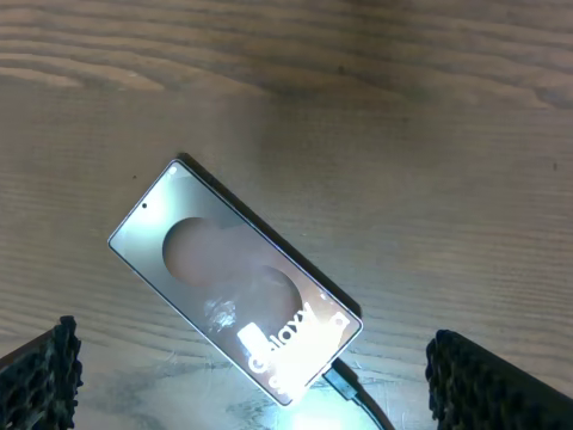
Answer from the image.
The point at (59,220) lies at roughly 264 millimeters from the camera.
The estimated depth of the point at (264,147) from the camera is 257 millimeters.
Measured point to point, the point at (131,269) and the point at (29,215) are 85 millimeters apart.
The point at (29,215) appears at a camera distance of 265 millimeters.
